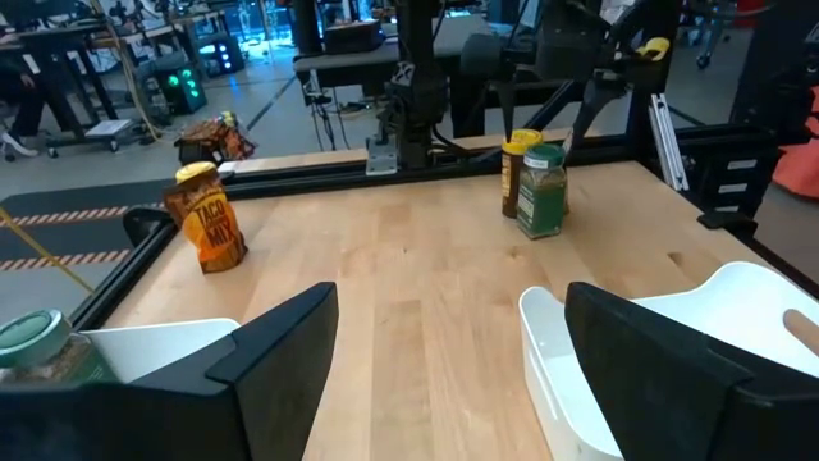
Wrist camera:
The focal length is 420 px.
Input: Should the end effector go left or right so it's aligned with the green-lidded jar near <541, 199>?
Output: I'd say right.
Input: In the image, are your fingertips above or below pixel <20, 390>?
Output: The fingertips appear above pixel <20, 390> in the image.
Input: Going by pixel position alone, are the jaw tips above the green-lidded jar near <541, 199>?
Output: No.
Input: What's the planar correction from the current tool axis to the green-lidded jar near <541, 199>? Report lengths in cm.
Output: It's 13.7 cm right and 6.8 cm down.
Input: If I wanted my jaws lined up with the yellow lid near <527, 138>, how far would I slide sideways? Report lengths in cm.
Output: For the yellow lid near <527, 138>: 12.7 cm right.
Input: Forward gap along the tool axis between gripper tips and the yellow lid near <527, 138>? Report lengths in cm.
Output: Around 41.4 cm to go.
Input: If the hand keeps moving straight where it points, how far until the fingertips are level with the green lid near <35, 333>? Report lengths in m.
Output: Roughly 0.141 m ahead of the tips.
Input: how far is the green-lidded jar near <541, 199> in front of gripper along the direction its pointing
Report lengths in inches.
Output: About 14.4 in along the axis.
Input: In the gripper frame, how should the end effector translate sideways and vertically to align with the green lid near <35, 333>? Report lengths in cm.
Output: Move the gripper 26.6 cm left and 10.2 cm down.
